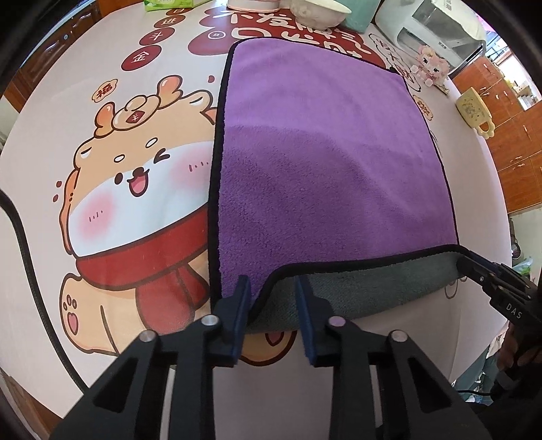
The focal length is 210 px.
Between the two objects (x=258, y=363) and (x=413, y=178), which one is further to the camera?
(x=413, y=178)

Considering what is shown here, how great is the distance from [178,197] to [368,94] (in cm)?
24.8

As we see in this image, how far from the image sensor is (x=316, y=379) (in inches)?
5.35

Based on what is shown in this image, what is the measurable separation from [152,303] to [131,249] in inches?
1.67

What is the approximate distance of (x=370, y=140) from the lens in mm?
183

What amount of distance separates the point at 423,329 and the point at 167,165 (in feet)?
0.98

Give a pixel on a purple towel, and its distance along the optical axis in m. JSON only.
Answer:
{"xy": [322, 162], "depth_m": 0.165}

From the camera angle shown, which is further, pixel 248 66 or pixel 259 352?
pixel 248 66

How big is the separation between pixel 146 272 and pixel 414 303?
0.24m

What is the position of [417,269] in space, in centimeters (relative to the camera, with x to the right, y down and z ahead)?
(13.8, 3.7, 15.6)

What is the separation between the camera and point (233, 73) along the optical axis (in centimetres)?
16.8

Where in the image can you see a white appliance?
(437,26)

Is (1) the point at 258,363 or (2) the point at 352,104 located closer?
(1) the point at 258,363

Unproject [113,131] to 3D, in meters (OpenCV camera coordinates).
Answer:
(-0.148, -0.092, 0.140)

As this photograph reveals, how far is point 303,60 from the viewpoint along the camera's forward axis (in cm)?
19.1

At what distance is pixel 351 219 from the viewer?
16.0cm

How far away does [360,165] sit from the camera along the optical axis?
17.3cm

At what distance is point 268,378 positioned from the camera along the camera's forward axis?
13.0 centimetres

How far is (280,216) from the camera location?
14.9cm
